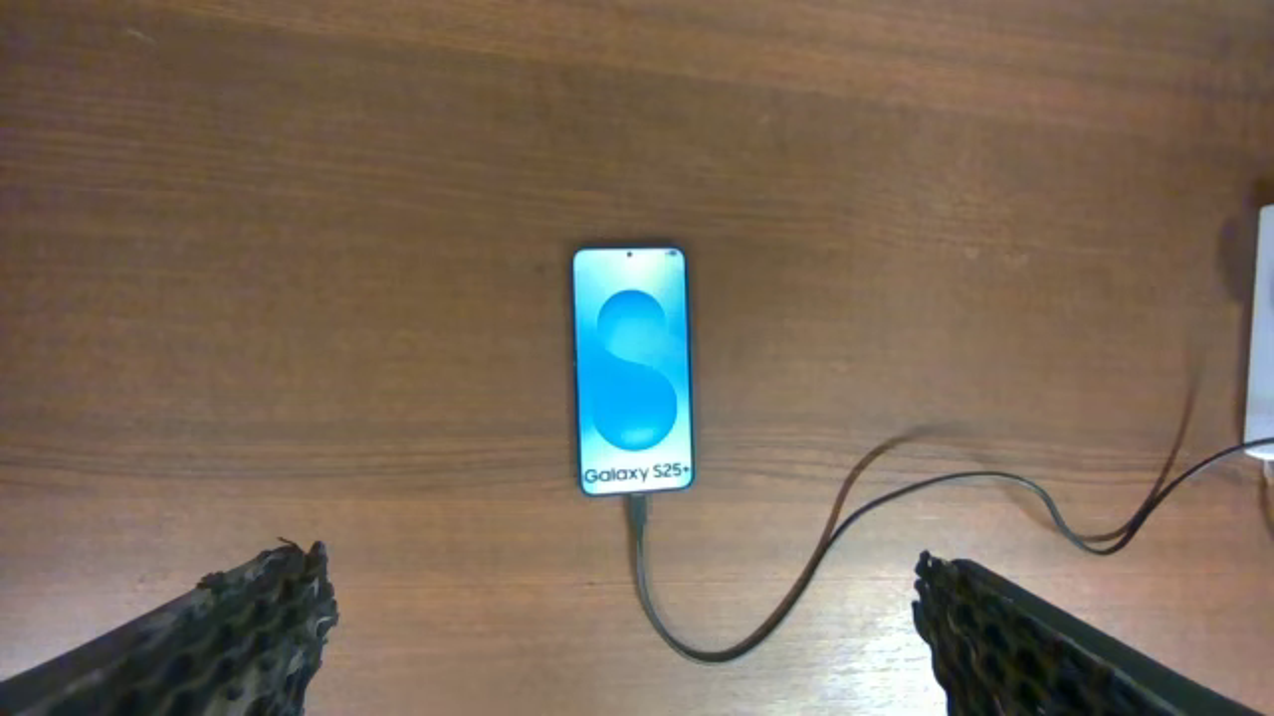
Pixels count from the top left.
how big is the phone lengthwise
Report lengths in cm. Reply in plain English.
Answer: I'd guess 15.7 cm.
What's the grasp width for the phone, in cm? Reply in plain English.
Answer: I'd estimate 7.4 cm.
